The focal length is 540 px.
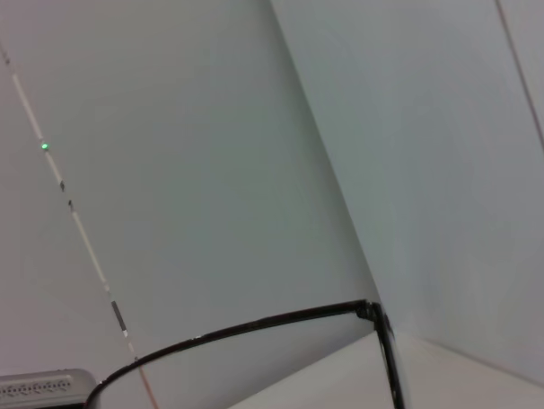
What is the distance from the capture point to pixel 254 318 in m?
0.789

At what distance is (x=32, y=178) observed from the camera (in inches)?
26.42

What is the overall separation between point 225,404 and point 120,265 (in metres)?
0.252

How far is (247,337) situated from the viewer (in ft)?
2.581

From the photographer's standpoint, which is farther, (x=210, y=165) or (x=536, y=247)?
(x=210, y=165)

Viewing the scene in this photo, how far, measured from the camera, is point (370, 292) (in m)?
0.862

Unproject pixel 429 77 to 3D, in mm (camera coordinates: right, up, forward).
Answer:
(168, 135, 582)

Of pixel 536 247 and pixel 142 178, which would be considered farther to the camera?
pixel 142 178

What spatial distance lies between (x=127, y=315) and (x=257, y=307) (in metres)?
0.183

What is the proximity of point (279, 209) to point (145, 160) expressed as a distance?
0.204 m

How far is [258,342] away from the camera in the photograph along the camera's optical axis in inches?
31.24

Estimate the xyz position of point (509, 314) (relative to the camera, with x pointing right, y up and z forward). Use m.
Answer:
(0.269, -0.124, 0.620)

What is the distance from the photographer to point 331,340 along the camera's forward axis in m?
0.839

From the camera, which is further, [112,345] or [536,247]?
[112,345]

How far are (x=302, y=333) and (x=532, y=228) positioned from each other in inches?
15.43

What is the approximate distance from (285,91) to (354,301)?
1.115 ft

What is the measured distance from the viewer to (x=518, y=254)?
56.7 centimetres

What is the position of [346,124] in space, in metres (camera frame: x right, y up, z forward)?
(0.105, 0.113, 0.770)

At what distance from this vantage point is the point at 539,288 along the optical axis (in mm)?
560

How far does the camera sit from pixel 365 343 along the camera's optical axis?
841 mm

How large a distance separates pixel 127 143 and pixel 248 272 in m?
0.245
